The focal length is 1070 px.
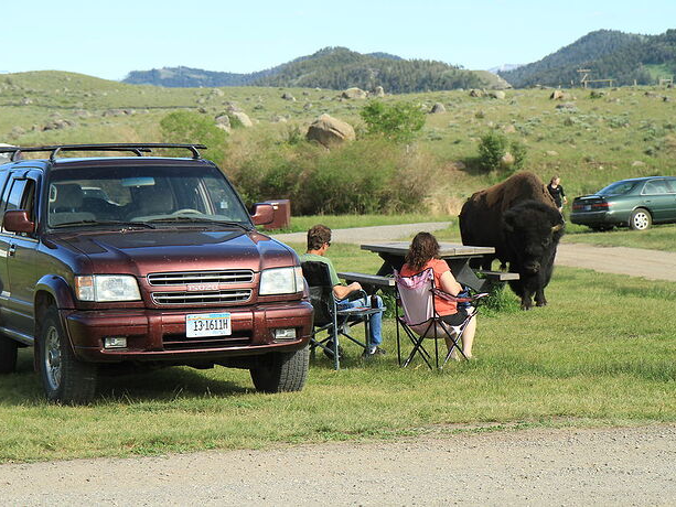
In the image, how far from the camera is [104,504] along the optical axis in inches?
219

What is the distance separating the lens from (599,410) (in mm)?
7912

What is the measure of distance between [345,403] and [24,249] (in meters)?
3.26

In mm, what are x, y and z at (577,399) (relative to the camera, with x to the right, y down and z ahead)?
(1868, 1141, 8412)

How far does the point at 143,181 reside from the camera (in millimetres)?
9616

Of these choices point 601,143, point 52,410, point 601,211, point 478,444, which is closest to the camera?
point 478,444

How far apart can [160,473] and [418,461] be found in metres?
1.53

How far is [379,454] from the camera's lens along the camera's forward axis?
664cm

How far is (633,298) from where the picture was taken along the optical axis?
51.9 feet

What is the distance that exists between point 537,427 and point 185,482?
2.66 m

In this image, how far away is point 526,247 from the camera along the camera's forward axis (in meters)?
15.0

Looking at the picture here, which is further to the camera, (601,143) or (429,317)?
(601,143)

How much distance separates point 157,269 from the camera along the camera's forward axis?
813 centimetres

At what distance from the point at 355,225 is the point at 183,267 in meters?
29.2

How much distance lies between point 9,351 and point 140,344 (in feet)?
10.4

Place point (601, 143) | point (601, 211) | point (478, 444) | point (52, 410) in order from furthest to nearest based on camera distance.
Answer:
point (601, 143)
point (601, 211)
point (52, 410)
point (478, 444)

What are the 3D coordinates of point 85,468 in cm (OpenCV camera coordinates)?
(-150, 128, 637)

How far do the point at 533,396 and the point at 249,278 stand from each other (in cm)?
247

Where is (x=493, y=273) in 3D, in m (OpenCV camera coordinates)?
(2.03, 0.27, 14.07)

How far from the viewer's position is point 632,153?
66340 mm

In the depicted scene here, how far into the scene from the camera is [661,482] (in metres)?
5.93

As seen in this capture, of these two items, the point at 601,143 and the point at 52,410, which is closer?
the point at 52,410
